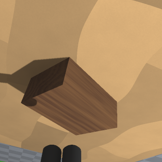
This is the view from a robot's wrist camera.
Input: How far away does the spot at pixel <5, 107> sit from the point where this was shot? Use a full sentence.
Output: Measured from the camera, the spot at pixel <5, 107> is 0.210 m away.
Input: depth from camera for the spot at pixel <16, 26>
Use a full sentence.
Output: The camera is separated from the spot at pixel <16, 26> by 0.114 m.
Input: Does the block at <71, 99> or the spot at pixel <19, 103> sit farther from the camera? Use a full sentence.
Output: In terms of distance to the camera, between the block at <71, 99> and the spot at pixel <19, 103> the larger belongs to the spot at pixel <19, 103>.
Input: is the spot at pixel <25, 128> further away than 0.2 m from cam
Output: yep
